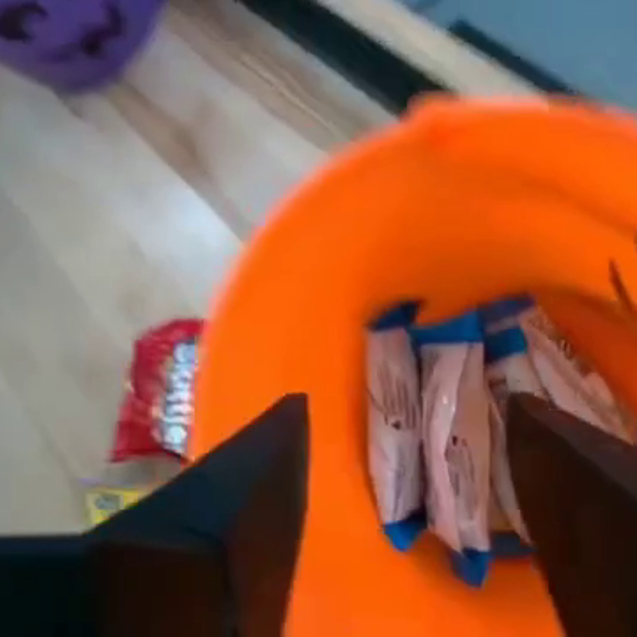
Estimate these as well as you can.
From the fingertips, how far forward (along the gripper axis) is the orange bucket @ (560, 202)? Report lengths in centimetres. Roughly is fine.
7 cm.
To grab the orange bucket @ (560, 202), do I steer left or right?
Right.
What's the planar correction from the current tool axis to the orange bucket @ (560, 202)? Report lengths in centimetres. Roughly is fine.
5 cm to the right; 3 cm up.
